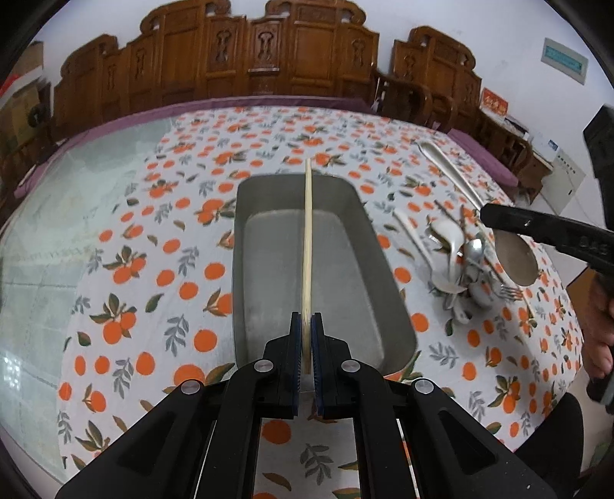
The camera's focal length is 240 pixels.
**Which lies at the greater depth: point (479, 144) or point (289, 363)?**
point (479, 144)

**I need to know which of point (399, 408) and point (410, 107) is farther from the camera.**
point (410, 107)

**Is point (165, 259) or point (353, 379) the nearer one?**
point (353, 379)

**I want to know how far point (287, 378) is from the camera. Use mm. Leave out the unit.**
77

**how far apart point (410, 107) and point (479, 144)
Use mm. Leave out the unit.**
748

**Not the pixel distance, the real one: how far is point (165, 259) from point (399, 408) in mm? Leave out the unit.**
249

